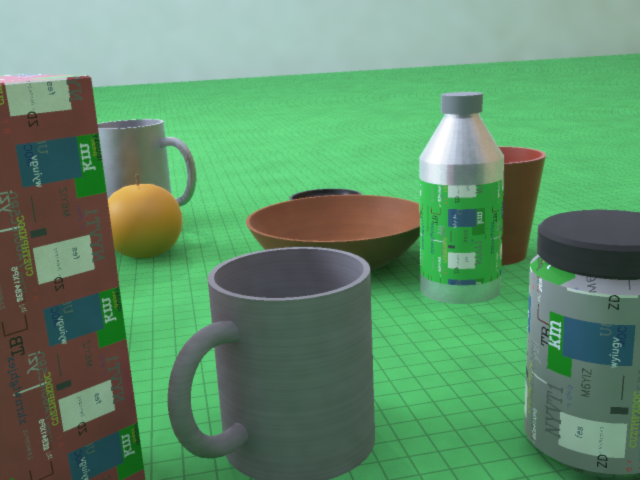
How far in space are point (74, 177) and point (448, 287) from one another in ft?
1.076

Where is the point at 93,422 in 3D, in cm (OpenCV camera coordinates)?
(-9.4, 7.6, 29.6)

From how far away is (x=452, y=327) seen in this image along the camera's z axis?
49.3 cm

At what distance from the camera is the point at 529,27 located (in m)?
3.678

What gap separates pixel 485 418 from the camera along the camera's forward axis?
378mm

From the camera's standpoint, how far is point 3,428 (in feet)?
0.885

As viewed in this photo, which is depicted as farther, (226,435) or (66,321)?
(226,435)

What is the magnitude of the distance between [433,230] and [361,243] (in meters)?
0.059

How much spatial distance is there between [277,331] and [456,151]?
25.1 cm

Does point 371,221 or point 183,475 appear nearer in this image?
point 183,475

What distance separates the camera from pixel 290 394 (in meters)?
0.317

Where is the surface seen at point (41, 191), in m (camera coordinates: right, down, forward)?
(-0.103, -0.018, 0.264)

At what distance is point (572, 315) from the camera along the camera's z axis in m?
0.306

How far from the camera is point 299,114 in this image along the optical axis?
1.804 metres

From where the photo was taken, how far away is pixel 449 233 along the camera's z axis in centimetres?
52.1

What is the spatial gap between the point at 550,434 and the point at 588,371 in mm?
40

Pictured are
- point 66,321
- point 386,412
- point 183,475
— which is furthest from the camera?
point 386,412
